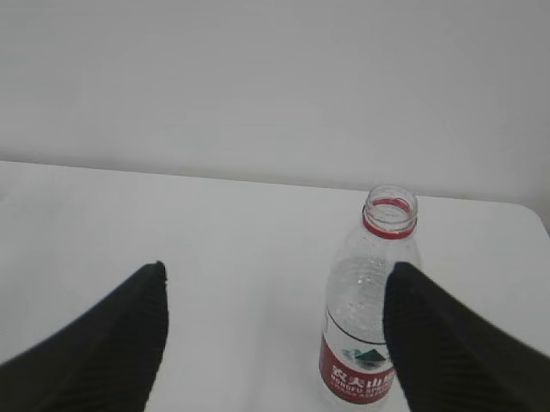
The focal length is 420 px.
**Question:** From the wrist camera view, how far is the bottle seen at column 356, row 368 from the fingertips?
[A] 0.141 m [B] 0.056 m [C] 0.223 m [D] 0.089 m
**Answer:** C

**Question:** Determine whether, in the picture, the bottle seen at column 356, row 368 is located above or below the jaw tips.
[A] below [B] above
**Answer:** A

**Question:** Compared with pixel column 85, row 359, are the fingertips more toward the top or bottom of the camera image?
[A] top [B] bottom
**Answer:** A

